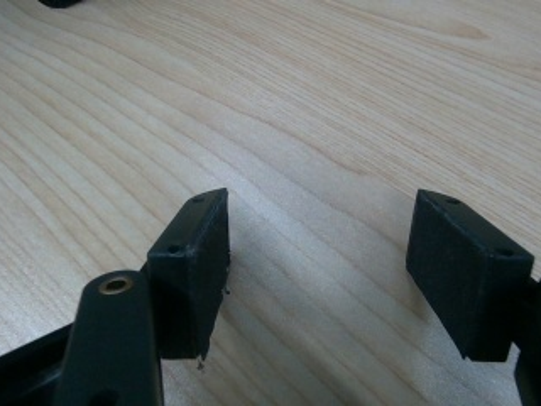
For this image, determine the depth of the spot at (x=293, y=180).
12.1 cm
For this image, determine the depth of the spot at (x=9, y=246).
11.4 cm
For this image, determine the depth of the spot at (x=420, y=153).
12.5 cm
For this image, determine the depth of the spot at (x=499, y=131).
12.8 cm
For this image, determine the depth of the spot at (x=475, y=24).
15.8 cm
For this image, determine the depth of the spot at (x=283, y=156).
12.6 cm
